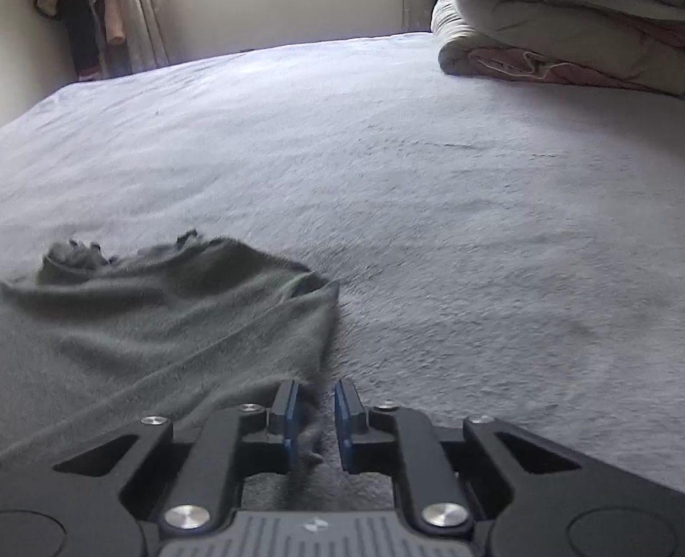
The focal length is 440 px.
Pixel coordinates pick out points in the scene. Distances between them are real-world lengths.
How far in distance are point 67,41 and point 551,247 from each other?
284.2 centimetres

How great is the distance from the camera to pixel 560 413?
16.0 cm

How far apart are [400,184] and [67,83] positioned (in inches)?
103.21

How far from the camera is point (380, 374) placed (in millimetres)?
191

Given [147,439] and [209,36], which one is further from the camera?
[209,36]

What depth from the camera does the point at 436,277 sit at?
9.52 inches

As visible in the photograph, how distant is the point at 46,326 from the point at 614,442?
1.063ft

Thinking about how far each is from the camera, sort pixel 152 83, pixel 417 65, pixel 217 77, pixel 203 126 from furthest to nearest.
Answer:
pixel 152 83, pixel 217 77, pixel 417 65, pixel 203 126

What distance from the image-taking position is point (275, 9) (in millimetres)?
2068

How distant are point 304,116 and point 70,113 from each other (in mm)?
879

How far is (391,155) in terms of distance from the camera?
39.5cm

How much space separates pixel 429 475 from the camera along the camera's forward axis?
0.222ft

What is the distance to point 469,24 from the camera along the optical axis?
0.622 meters

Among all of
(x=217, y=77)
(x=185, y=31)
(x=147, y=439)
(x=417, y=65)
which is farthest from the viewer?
(x=185, y=31)

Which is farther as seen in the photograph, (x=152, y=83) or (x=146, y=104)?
(x=152, y=83)

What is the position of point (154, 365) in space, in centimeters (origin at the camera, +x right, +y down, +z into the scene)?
(-9.5, 4.4, 20.5)

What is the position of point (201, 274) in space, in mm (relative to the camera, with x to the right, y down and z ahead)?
(-85, -3, 255)

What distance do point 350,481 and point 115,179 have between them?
442 millimetres

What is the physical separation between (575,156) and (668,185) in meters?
0.096

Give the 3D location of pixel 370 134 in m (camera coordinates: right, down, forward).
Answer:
(0.031, -0.154, 0.450)

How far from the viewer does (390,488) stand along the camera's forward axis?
0.478 feet

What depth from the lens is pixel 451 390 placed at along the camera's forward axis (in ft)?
0.588

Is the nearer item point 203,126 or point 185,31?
point 203,126
